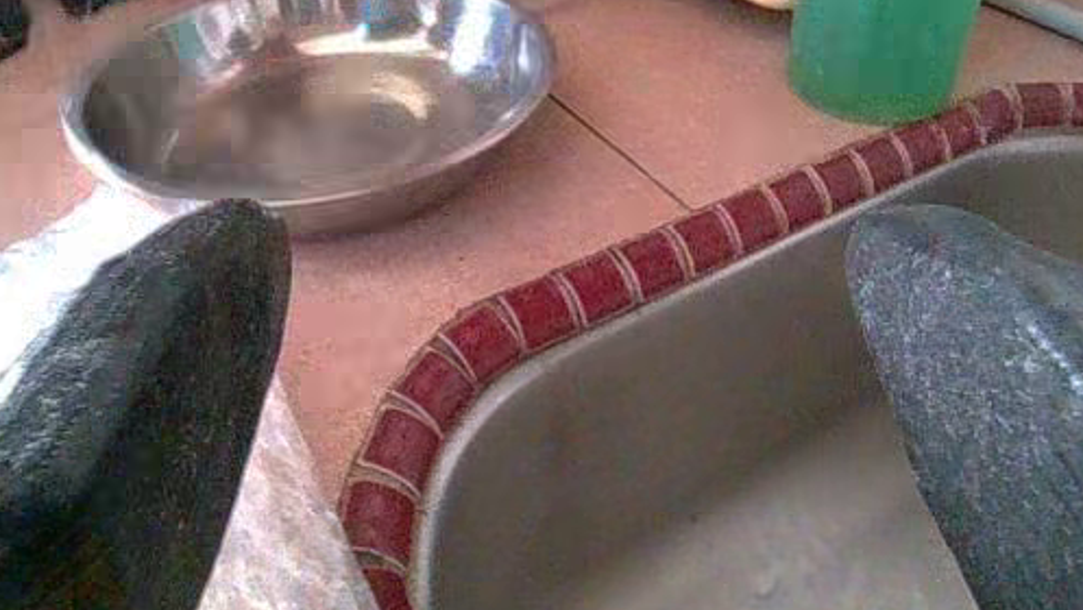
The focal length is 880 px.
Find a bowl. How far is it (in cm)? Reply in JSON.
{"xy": [314, 90], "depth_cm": 35.3}
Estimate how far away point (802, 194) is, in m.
0.288
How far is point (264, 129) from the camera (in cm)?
33.3
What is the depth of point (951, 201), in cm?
31.6
